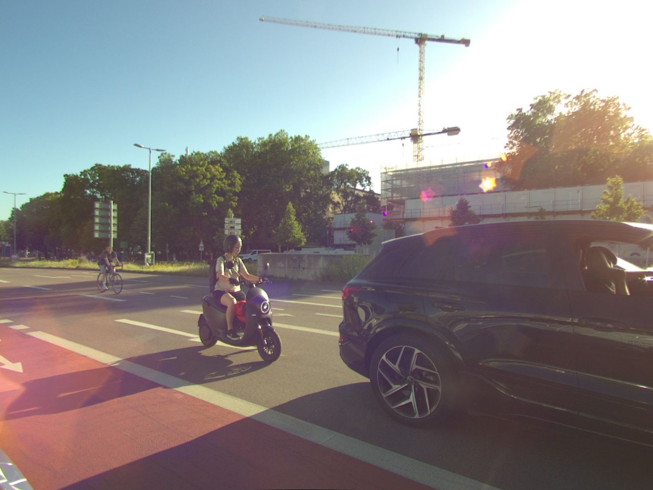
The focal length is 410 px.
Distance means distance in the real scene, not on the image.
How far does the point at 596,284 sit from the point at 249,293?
386cm

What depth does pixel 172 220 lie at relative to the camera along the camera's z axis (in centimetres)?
5835

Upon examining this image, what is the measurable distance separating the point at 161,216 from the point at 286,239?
27.4 m

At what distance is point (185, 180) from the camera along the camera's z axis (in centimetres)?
5902

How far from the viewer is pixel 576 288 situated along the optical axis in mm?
2805

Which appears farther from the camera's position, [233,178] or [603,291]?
[233,178]

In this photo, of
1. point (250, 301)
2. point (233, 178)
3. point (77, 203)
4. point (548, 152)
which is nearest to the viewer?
point (250, 301)

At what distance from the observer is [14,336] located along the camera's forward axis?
6.92 meters

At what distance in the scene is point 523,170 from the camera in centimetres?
6009

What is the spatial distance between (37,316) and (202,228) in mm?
55996

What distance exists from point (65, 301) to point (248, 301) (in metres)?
9.08

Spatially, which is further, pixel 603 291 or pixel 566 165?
pixel 566 165

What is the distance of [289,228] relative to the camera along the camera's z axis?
135ft

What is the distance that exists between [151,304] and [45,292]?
6.60 meters

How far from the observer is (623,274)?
3455mm

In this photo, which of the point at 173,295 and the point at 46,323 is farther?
the point at 173,295

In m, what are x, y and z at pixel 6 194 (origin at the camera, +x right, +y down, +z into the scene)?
(-37.79, -5.82, 46.25)

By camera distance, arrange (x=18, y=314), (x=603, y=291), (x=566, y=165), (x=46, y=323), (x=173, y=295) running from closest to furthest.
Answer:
(x=603, y=291)
(x=46, y=323)
(x=18, y=314)
(x=173, y=295)
(x=566, y=165)

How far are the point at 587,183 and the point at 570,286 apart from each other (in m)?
54.8

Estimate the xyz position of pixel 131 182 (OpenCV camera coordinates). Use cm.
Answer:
(-3700, -1146, 7525)

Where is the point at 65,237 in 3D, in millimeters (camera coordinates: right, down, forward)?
(-49137, -1349, 74339)

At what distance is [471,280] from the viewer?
317 centimetres

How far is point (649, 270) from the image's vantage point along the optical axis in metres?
3.82
